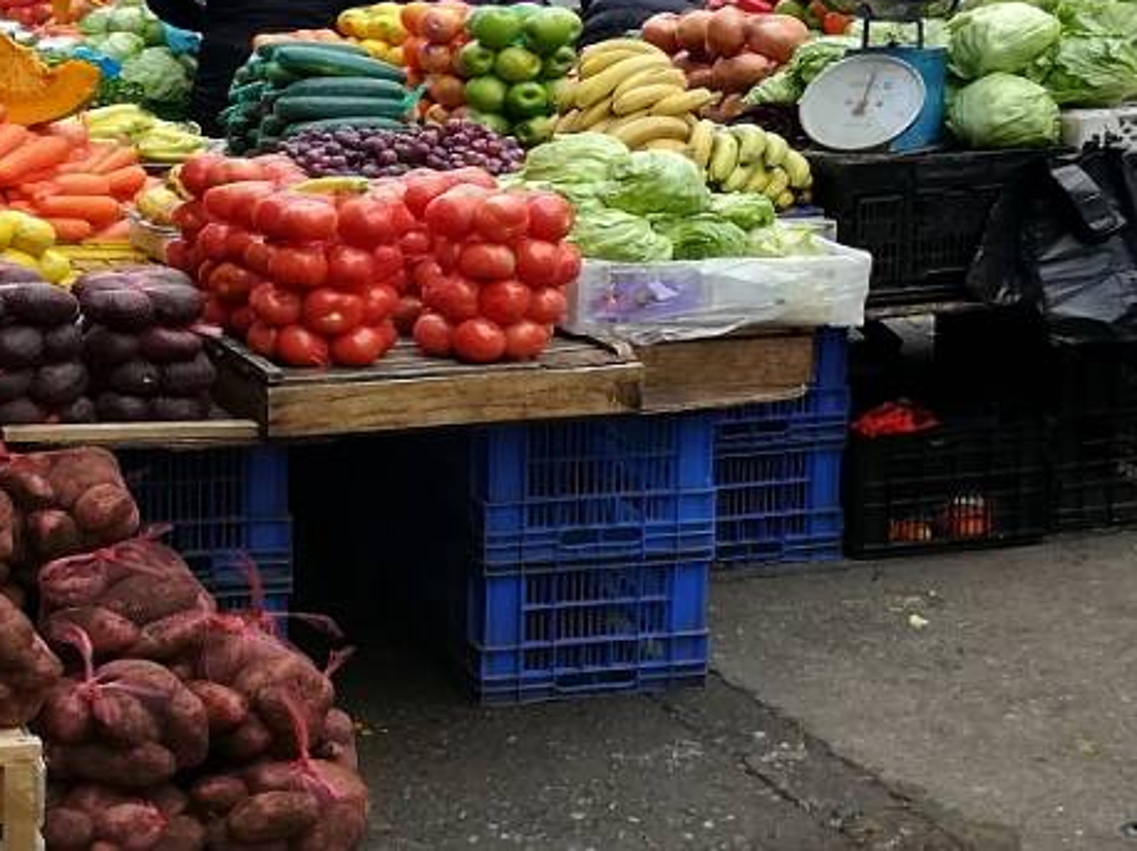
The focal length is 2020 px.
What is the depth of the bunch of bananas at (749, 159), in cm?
553.1
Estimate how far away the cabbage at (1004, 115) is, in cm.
556.6
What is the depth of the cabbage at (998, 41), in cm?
566.8
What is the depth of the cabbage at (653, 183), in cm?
510.9
